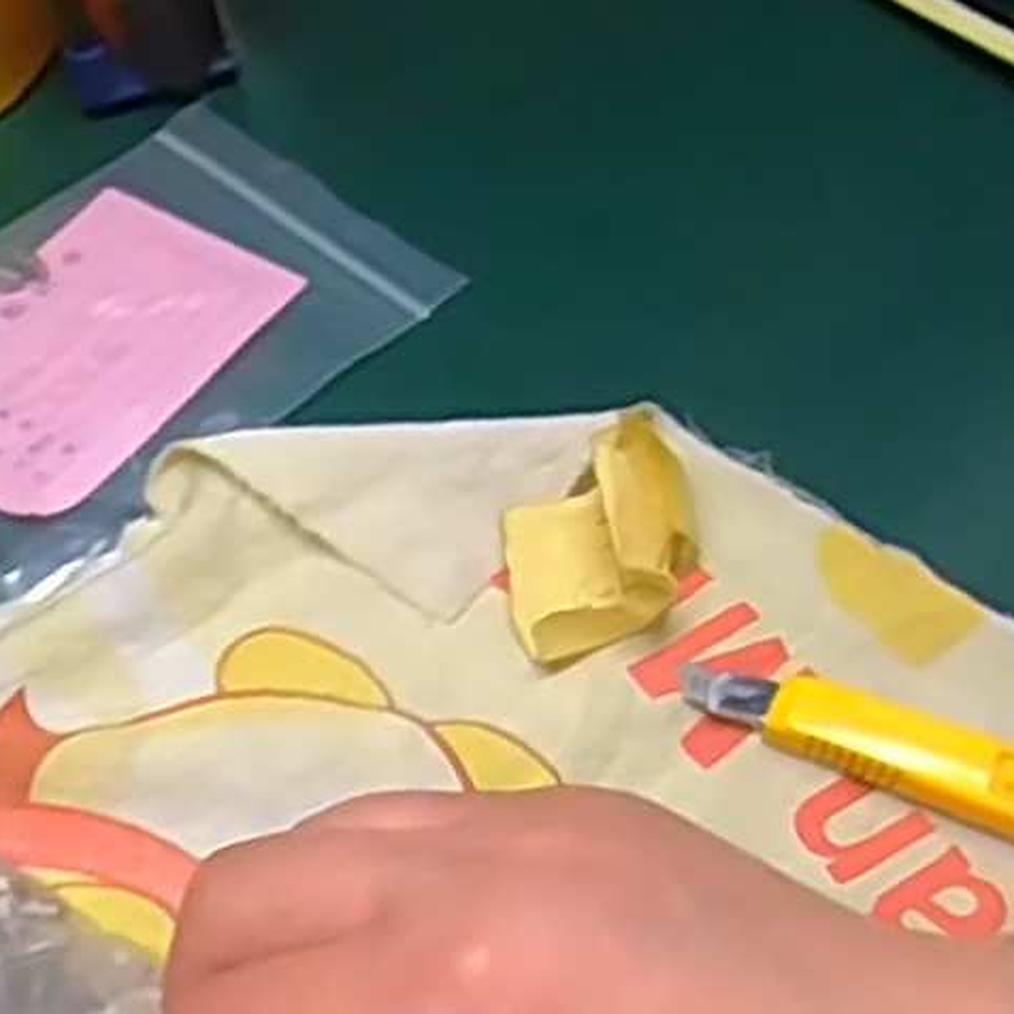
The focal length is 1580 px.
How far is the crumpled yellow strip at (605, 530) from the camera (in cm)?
33.7
